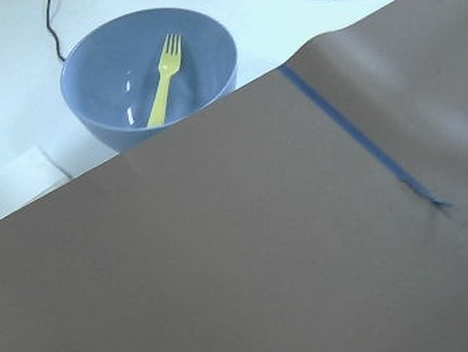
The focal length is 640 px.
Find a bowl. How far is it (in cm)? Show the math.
Position in the image: (111, 69)
Edges: (72, 111), (222, 27)
Size in the image = √((222 − 72)² + (111 − 27)²) = 172 px
Physical size ≈ 19.4 cm
Distance = focal length × physical size / size in the image = 640 × 19.4 / 172 = 72.2 cm
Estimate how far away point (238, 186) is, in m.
0.591
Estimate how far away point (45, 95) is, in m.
0.824
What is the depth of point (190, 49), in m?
0.757
